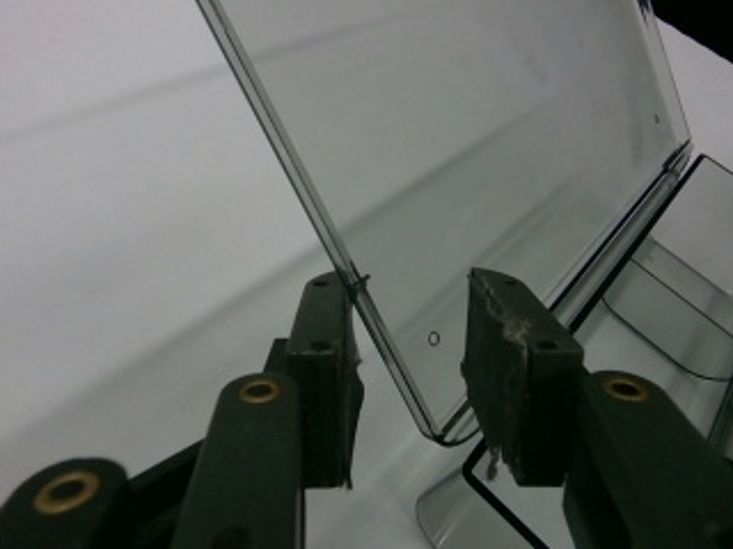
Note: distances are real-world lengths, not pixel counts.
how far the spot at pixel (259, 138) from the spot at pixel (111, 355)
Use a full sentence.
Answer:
As the crow flies, the spot at pixel (259, 138) to the spot at pixel (111, 355) is 4.6 inches.
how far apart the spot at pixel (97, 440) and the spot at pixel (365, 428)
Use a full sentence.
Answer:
Going straight from the spot at pixel (97, 440) to the spot at pixel (365, 428) covers 2.9 inches.
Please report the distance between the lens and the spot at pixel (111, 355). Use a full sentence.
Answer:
The range from the camera to the spot at pixel (111, 355) is 5.7 inches.
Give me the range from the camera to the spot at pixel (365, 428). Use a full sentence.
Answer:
The picture puts the spot at pixel (365, 428) at a depth of 5.9 inches.
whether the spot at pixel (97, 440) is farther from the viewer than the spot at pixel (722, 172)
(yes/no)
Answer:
No
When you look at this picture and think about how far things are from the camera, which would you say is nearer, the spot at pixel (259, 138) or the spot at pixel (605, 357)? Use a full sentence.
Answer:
Of the two, the spot at pixel (259, 138) and the spot at pixel (605, 357), the one nearest the camera is the spot at pixel (605, 357).
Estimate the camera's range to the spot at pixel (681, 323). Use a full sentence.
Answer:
The spot at pixel (681, 323) has a depth from the camera of 7.3 inches.
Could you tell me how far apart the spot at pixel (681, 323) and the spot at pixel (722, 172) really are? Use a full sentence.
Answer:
The spot at pixel (681, 323) and the spot at pixel (722, 172) are 2.6 inches apart.
